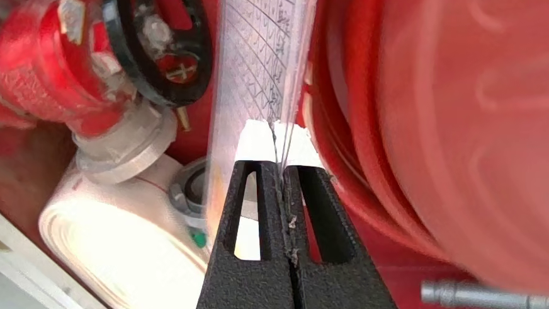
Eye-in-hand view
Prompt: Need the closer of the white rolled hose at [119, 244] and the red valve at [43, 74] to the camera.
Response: It's the red valve.

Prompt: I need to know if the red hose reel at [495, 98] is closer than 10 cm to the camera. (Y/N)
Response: N.

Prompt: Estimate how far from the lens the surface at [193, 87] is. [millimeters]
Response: It's roughly 305 mm from the lens.

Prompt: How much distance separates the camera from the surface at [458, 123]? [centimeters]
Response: Depth: 21.9 cm.

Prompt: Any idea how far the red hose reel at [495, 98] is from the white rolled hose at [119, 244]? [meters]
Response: It comes to 0.395 m.

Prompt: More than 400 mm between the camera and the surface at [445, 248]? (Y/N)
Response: N.

